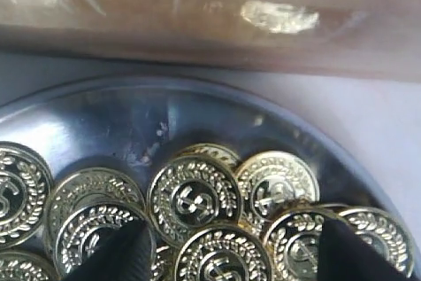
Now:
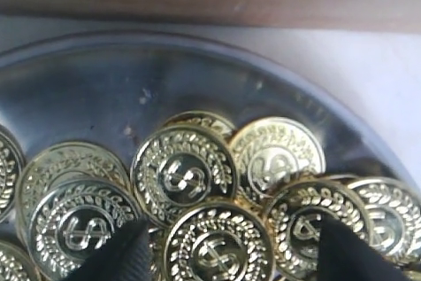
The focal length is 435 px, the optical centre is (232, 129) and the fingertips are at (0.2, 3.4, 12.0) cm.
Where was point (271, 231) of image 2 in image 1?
[271, 252]
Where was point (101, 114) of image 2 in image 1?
[122, 144]
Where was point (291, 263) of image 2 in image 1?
out of view
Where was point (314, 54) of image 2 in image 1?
[311, 99]
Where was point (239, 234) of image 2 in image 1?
[242, 253]
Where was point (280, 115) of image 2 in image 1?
[280, 149]
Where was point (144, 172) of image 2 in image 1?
[159, 196]
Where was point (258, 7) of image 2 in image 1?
[263, 58]
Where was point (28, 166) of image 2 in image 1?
[57, 187]
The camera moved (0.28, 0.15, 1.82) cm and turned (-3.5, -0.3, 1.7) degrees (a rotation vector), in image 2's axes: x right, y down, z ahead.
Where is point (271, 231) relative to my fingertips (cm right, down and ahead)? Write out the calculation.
Same point in image 1: (271, 252)
Lens distortion: small
Without the rotation = (271, 252) rotated by (3.5, 0.3, -1.7) degrees = (276, 223)
Parallax in y = 223 - 231 = -8 px, too small to triangulate
Depth by eye ≈ 13.0 cm
Right of the camera = (x - centre x) * depth / focal length = (271 - 232) * 13.0 / 435 = 1.2 cm
Down from the camera = (y - centre y) * depth / focal length = (231 - 129) * 13.0 / 435 = 3.0 cm
From the fingertips = (right, down, depth) - fingertips = (1.2, 3.0, 13.0) - (0.2, 3.4, 12.0) = (1.0, -0.4, 1.0) cm
Would the fingertips close on that exact spot? maybe
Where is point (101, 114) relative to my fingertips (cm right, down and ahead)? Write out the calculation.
Same point in image 1: (122, 144)
Lens distortion: small
Without the rotation = (122, 144) rotated by (3.5, 0.3, -1.7) degrees = (125, 121)
Parallax in x = 125 - 101 = 24 px
Pixels from centre = 125 - 232 = -107 px
Depth = (focal length * move right - pixels from centre * move ahead) / parallax = (435 * 0.28 - (-107) * 1.82) / 24 = (121.8 - (-194.74)) / 24 = 316.54 / 24 = 13.2 cm
Right of the camera = (x - centre x) * depth / focal length = (101 - 232) * 13.2 / 435 = -4.0 cm
Down from the camera = (y - centre y) * depth / focal length = (114 - 129) * 13.2 / 435 = -0.5 cm
From the fingertips = (right, down, depth) - fingertips = (-4.0, -0.5, 13.2) - (0.2, 3.4, 12.0) = (-4.2, -3.9, 1.2) cm
Would the fingertips close on that exact spot? no
